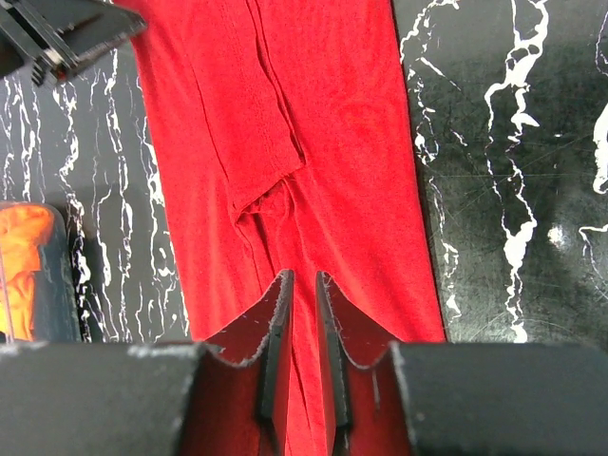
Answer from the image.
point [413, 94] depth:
232 mm
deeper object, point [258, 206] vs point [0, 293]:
point [0, 293]
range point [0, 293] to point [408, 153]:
548 mm
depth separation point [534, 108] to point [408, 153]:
37 mm
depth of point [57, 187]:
478 mm
